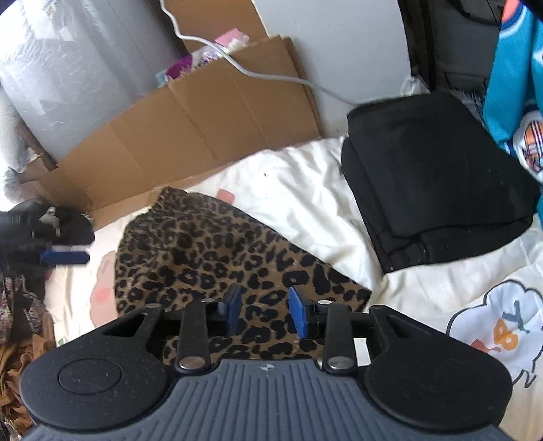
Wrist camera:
Let me know the depth of point x=468, y=335. 0.168m.
Let me know the depth of point x=440, y=250. 0.222m.
Let me know the depth of point x=123, y=206. 0.629m.
Let me know the depth of point x=329, y=108. 0.409m.
